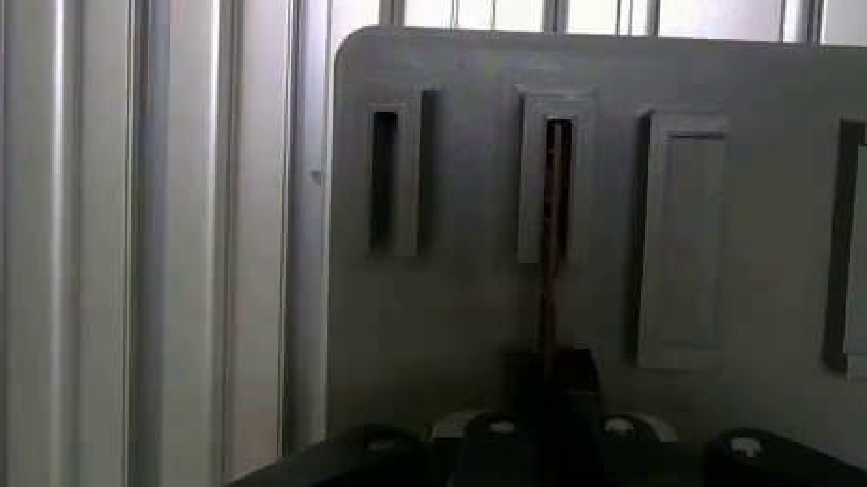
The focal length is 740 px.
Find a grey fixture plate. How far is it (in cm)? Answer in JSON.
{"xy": [714, 331], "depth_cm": 17.3}
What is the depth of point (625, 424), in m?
0.12
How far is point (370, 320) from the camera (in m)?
0.18
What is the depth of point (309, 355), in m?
0.19
